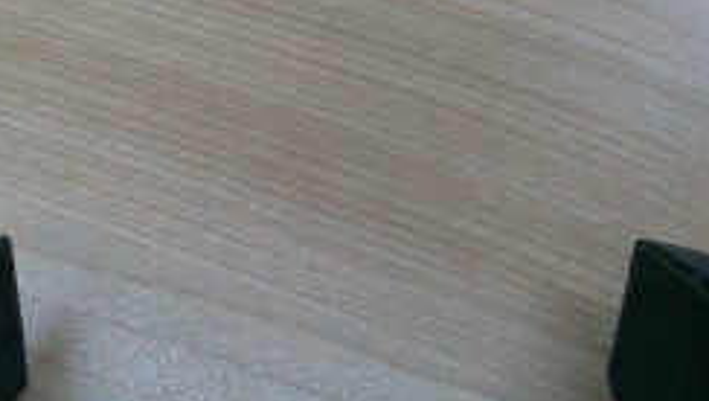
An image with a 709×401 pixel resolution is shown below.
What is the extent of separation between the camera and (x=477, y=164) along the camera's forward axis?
0.12 m

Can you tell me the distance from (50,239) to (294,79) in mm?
55

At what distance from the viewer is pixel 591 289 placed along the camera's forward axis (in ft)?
0.36

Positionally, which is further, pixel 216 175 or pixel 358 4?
pixel 358 4

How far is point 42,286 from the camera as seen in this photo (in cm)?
9.7

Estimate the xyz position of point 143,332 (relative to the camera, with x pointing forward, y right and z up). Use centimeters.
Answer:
(9.6, -3.3, -2.1)

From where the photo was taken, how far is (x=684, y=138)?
5.04 inches

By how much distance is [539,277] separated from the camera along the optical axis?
0.361 ft

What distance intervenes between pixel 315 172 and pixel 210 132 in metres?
0.02

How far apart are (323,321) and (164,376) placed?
0.087ft

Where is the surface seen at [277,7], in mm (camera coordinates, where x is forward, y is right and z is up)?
(133, -17, 40)

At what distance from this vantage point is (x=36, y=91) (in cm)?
11.5

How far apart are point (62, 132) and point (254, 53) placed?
4.0 cm

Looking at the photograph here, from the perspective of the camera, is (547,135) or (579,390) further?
(547,135)

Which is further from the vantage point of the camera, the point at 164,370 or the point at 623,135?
the point at 623,135

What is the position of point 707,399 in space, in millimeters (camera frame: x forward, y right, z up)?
(75, 38, -22)

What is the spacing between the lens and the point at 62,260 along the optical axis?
0.327 feet

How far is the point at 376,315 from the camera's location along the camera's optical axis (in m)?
0.10

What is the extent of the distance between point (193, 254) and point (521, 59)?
0.08 meters

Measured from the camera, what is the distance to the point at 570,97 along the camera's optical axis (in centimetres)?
13.0

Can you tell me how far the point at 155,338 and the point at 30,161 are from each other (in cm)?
4.2
